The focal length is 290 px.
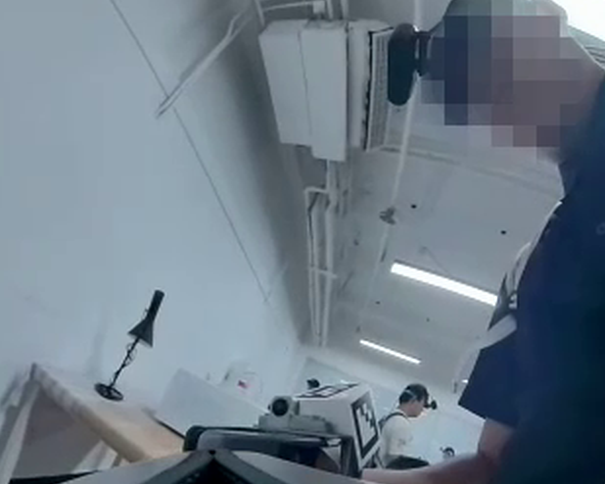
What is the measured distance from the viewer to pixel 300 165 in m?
3.336

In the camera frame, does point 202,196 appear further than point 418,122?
No

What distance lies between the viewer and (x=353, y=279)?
582.9cm

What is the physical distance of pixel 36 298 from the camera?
33.30 inches

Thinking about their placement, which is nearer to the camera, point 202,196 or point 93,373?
point 93,373

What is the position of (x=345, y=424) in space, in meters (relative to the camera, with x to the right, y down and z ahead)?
(0.045, 0.153, 0.231)

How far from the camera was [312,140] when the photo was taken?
7.859 feet

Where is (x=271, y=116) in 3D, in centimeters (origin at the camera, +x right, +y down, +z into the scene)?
(-24.2, -114.1, 268.0)

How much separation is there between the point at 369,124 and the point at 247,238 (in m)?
1.380

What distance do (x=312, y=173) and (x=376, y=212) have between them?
133.0 cm

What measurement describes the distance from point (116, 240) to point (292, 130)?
1624mm

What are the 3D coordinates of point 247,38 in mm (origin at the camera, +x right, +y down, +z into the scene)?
(-315, -1532, 2055)

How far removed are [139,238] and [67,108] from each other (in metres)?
0.741

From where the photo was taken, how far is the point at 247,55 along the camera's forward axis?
2110 mm

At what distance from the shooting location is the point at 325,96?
6.704 feet

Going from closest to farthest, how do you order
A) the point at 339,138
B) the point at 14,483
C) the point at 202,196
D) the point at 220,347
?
1. the point at 14,483
2. the point at 202,196
3. the point at 339,138
4. the point at 220,347

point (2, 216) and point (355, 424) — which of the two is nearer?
point (355, 424)

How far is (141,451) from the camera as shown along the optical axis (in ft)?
2.089

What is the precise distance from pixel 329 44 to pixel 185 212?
135.8cm

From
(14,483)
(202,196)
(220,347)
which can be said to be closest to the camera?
(14,483)

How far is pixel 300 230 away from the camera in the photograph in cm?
437.0

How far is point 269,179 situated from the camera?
291.5cm

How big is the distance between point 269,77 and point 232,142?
0.524 metres
